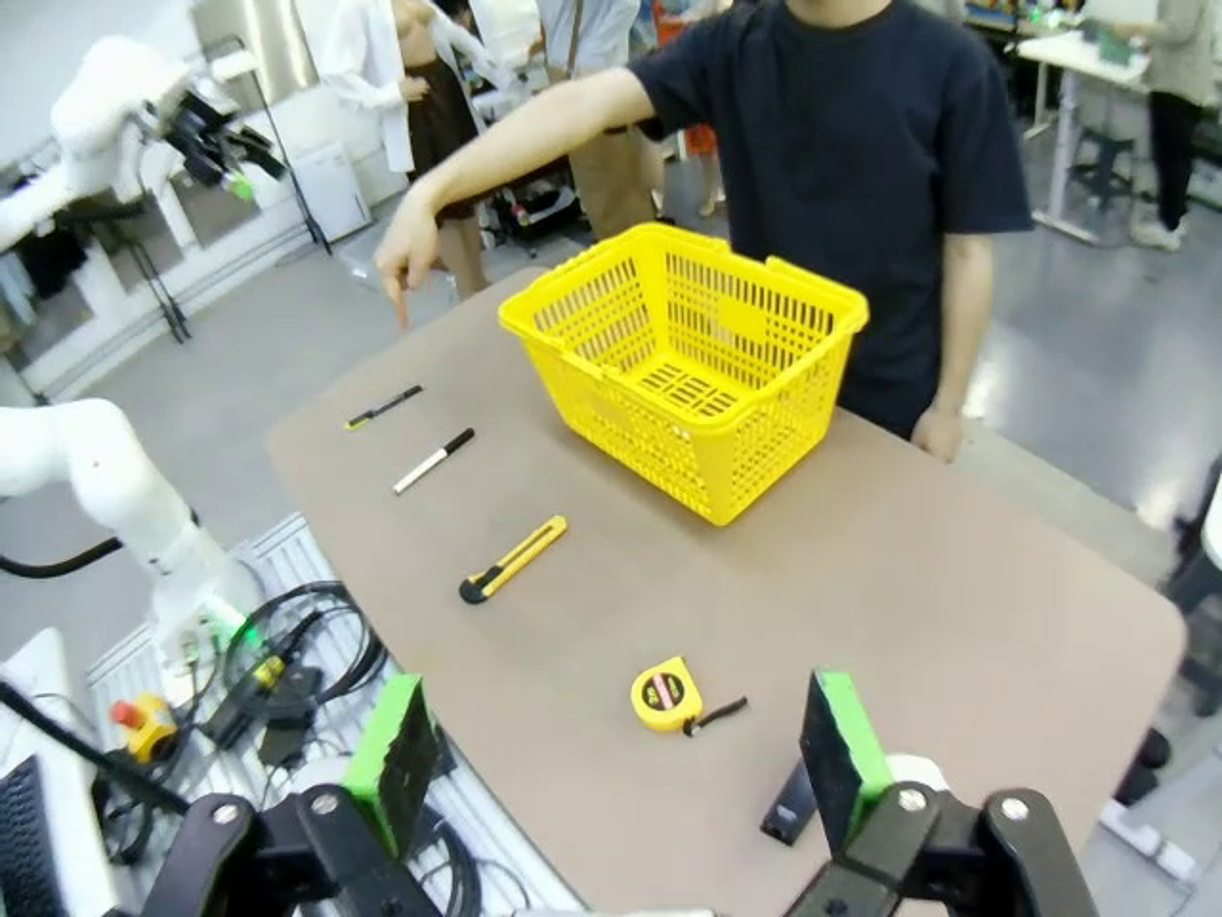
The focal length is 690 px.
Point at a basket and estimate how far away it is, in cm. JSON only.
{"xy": [694, 358], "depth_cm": 92.7}
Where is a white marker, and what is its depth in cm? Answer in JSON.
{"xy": [451, 447], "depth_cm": 91.5}
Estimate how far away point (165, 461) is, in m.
2.685
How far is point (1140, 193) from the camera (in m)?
2.808
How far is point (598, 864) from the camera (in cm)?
52.1
